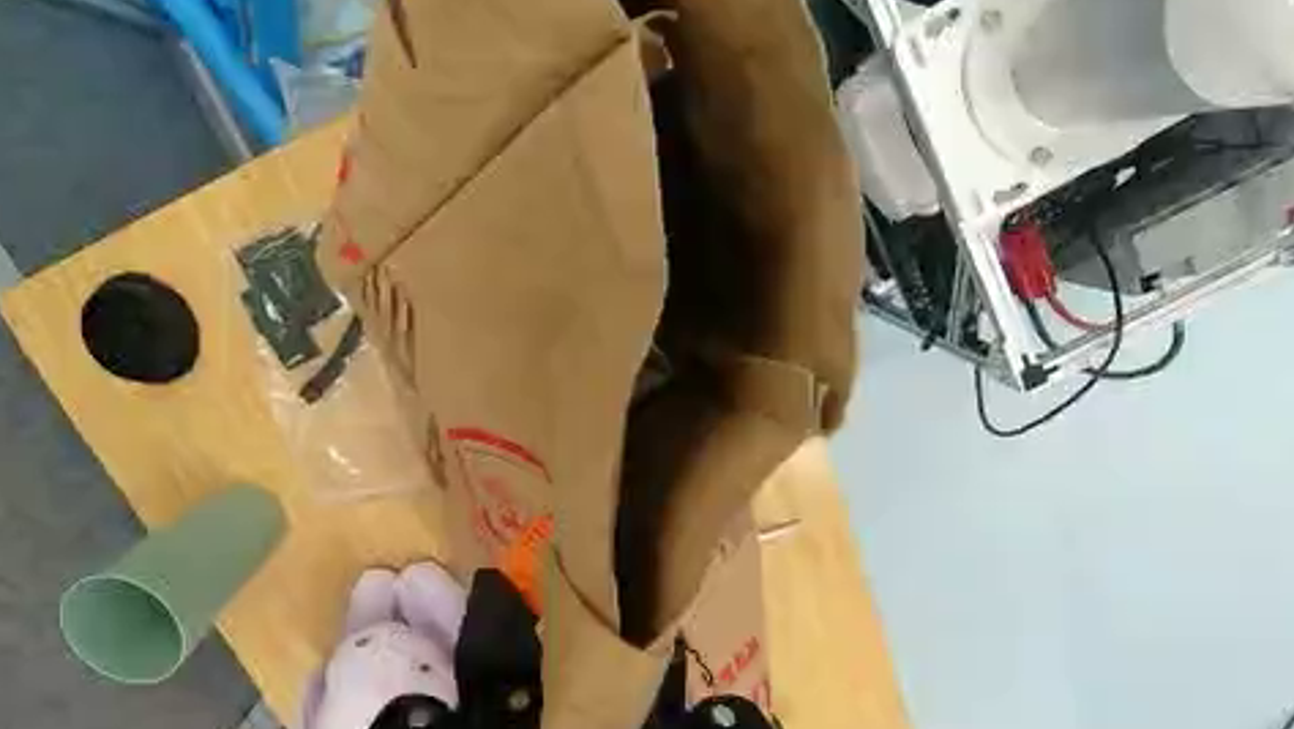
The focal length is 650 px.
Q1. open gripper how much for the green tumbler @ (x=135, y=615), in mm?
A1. 79 millimeters

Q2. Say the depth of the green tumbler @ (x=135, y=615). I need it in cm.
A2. 49.1 centimeters

